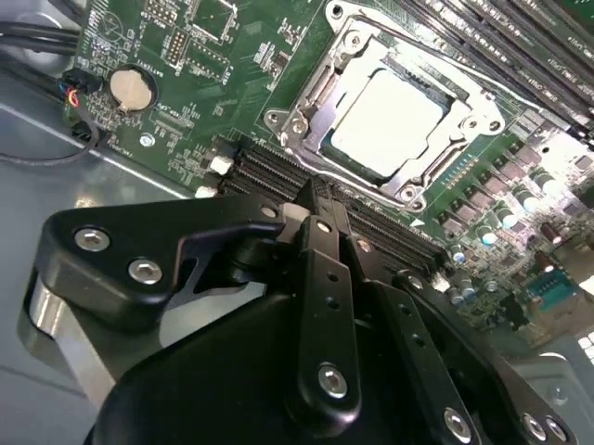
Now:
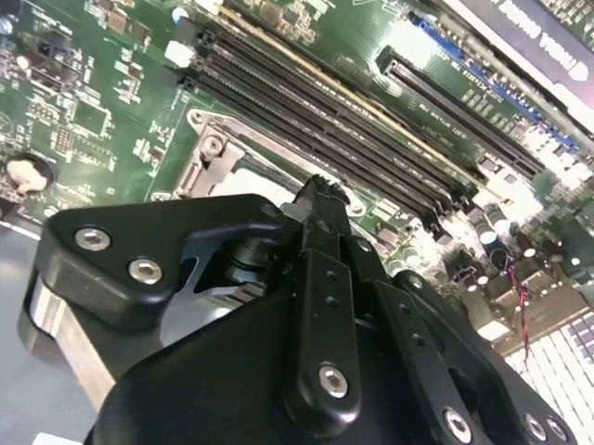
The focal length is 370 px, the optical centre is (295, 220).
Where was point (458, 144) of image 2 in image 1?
out of view
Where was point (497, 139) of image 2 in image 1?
out of view
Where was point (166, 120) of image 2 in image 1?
[299, 17]
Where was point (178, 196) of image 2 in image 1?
[301, 109]
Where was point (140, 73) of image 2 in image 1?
out of view
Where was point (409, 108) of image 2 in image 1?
out of view
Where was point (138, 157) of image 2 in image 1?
[259, 65]
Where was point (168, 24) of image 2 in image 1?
out of view
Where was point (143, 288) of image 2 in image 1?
on the gripper
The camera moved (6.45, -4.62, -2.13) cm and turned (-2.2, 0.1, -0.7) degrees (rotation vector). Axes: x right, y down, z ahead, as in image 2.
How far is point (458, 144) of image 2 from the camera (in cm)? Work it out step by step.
Same point in image 1: out of view, so can't triangulate
Depth ≈ 17.3 cm
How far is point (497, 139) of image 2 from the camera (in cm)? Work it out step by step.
Same point in image 1: out of view, so can't triangulate
Depth ≈ 15.9 cm
